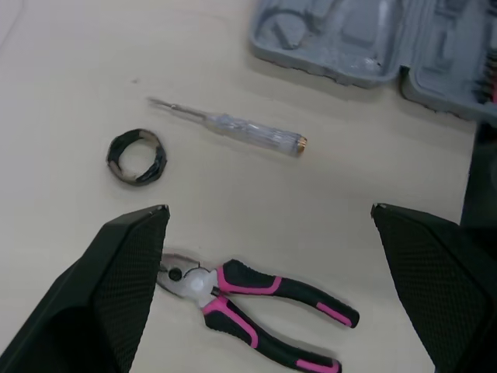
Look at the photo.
(1) Hey, how wide's the black tape roll? Answer in a sentence.
Solution: The width of the black tape roll is 4.2 centimetres.
